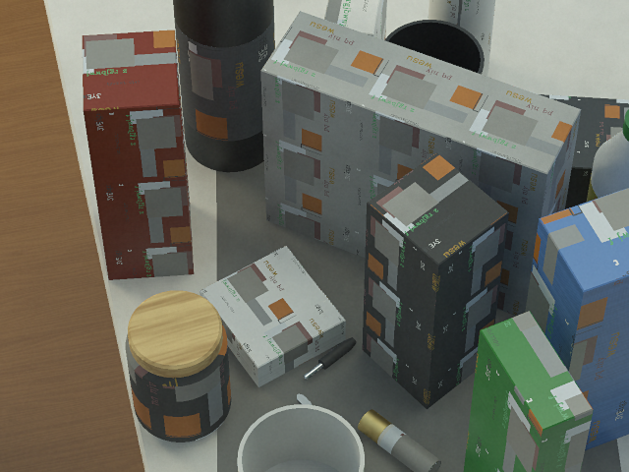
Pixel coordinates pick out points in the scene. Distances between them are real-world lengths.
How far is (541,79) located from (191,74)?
1.041 ft

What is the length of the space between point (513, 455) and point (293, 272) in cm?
27.7

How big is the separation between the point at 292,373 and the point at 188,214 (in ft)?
0.466

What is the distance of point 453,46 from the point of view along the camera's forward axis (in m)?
1.556

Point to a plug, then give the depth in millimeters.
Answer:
(332,356), 1478 millimeters

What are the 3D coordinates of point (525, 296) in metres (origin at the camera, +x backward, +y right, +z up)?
(-1.484, 0.159, -0.046)

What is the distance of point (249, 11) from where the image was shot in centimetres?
145.1

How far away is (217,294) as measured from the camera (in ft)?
4.883

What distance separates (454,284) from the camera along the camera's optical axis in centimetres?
135.1

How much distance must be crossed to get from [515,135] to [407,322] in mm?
153

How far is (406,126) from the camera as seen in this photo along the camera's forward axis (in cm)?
139.3

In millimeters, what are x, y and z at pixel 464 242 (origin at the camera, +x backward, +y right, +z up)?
(-1323, 101, -4)

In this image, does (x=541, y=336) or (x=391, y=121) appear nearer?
(x=541, y=336)

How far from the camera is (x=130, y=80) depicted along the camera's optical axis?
1.383 m

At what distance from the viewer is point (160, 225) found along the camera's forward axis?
147.9cm

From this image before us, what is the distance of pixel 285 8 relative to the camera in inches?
66.99

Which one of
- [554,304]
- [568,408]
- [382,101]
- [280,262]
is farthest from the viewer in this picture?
[280,262]

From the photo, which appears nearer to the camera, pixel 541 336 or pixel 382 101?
pixel 541 336
